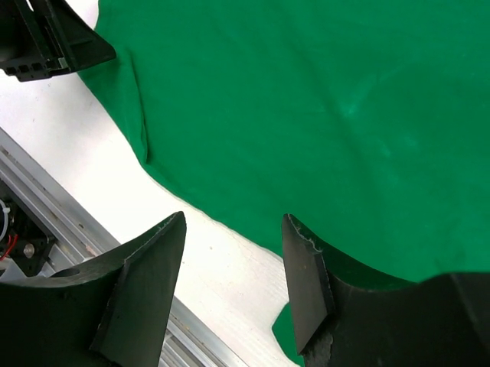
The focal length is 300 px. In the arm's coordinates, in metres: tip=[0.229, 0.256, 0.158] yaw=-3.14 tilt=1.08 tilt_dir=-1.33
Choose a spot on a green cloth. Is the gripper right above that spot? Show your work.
Green cloth: pixel (338, 114)
Spot straight below the gripper: (298, 226)
Error right in the image: about 0.038 m
Error up in the image: about 0.100 m
Image right, in the arm's axes = (cos(yaw), sin(yaw)) = (cos(-3.14), sin(-3.14)) = (-1.000, -0.002)
Image up, in the arm's axes = (-sin(yaw), cos(yaw)) = (0.002, -1.000)
Move = error right * image right + error up * image up = 0.038 * (-1.000, -0.002) + 0.100 * (0.002, -1.000) = (-0.038, -0.100) m
Target = tip + move = (0.229, 0.256) + (-0.038, -0.100) = (0.191, 0.156) m
Distance to move = sqrt((-0.038)^2 + (-0.100)^2) = 0.107 m
Lined up (within 0.02 m)? 0.107 >= 0.02, so no
